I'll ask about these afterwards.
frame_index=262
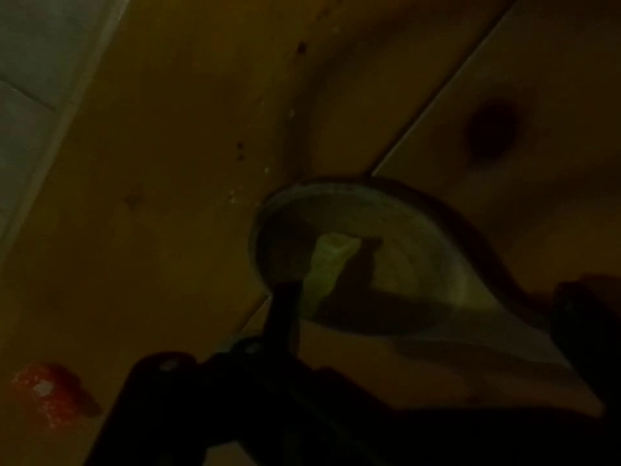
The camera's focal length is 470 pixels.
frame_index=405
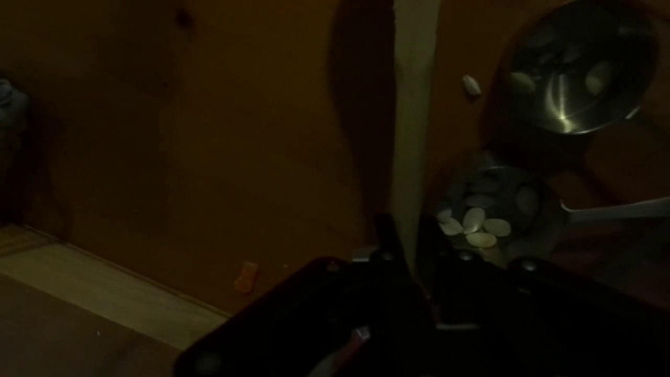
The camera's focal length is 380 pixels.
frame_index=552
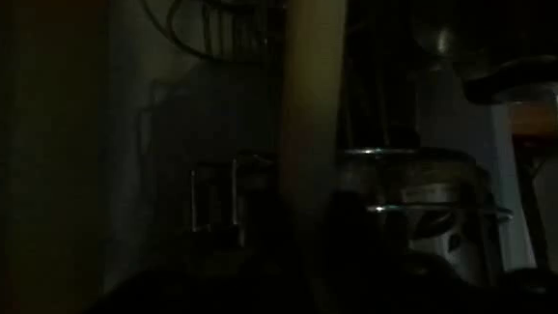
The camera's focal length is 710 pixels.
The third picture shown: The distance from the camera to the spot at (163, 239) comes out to 0.406 m.
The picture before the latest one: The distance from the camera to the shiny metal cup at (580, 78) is 0.192 m.
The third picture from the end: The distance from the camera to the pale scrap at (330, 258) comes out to 0.157 m.
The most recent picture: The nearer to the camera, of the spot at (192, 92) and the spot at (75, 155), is the spot at (75, 155).
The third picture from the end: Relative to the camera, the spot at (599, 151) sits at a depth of 0.139 m.
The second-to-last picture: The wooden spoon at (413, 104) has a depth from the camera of 0.146 m.
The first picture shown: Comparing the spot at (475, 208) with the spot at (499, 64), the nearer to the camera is the spot at (499, 64).
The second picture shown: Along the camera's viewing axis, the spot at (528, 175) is 0.208 m out.
